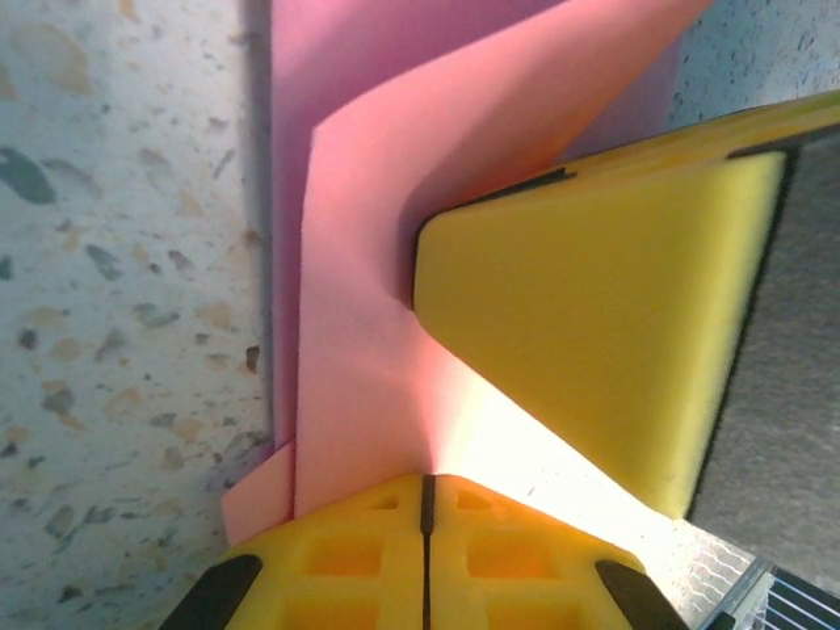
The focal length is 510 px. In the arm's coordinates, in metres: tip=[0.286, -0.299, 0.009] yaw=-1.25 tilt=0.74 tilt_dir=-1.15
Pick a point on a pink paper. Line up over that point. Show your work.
Pink paper: pixel (415, 105)
Spot straight below the gripper: (419, 496)
Gap right in the picture ≈ -0.002 m
Gap up in the picture ≈ 0.067 m
Picture right, in the arm's axes = (cos(yaw), sin(yaw)) = (cos(-1.25), sin(-1.25)) = (0.315, -0.949)
Picture up, in the arm's axes = (-sin(yaw), cos(yaw)) = (0.949, 0.315)
Move = gap right × picture right + gap up × picture up = -0.002 × (0.315, -0.949) + 0.067 × (0.949, 0.315) = (0.063, 0.023) m
New position = tip + move = (0.286, -0.299) + (0.063, 0.023) = (0.349, -0.276) m
Distance to move = √(0.063² + 0.023²) = 0.067 m
Lined up already (within 0.02 m)? 0.067 ≥ 0.02, so no
